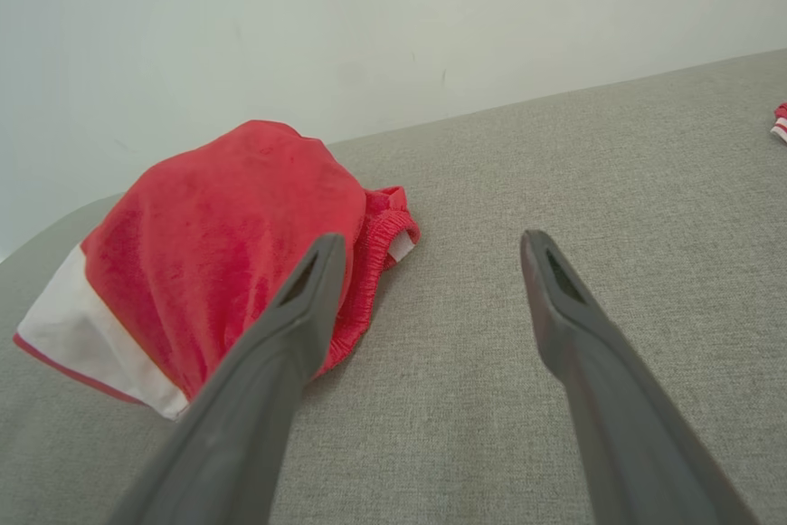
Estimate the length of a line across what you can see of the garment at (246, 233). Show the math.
Real size: about 15.8 cm
Edge pixels: (148, 404), (302, 137)
Apparent size = sqrt((302 - 148)^2 + (404 - 137)^2) = 308 px
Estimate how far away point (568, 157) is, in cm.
32.2
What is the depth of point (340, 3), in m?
0.566
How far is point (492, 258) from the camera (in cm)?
25.8
